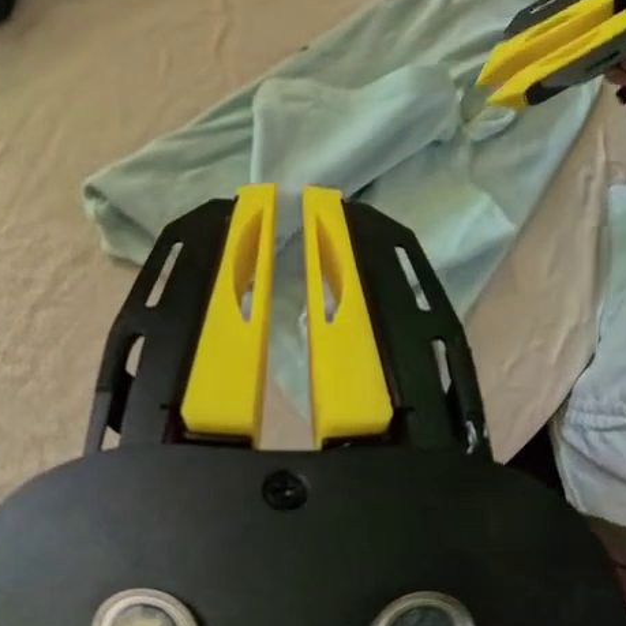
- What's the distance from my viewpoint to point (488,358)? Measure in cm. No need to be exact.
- The depth is 30 centimeters.
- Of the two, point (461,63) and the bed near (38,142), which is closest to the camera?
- The bed near (38,142) is nearer.
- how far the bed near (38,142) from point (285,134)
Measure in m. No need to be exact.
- Best guess: 0.17 meters.
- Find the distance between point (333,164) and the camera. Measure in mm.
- Point (333,164) sits about 237 millimeters away.
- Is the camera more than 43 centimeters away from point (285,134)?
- No
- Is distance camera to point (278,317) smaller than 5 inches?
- No
